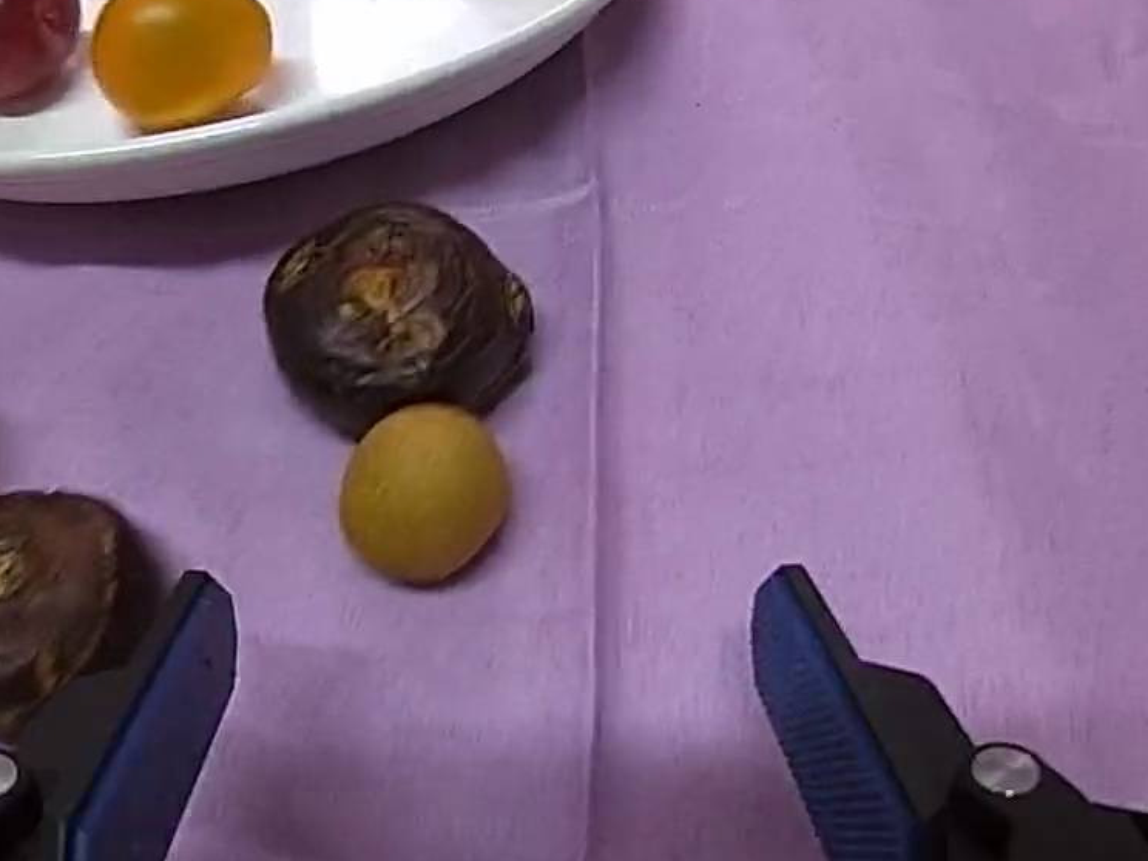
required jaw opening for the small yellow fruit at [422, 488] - 28mm
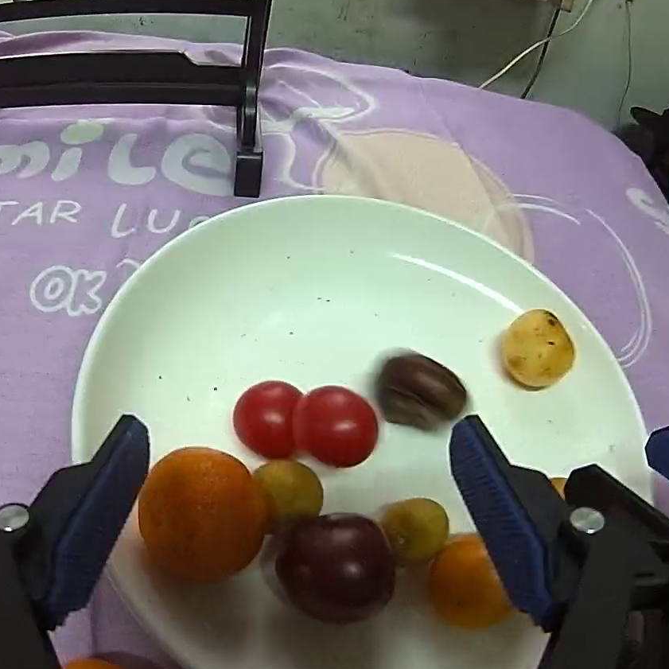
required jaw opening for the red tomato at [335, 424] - 31mm
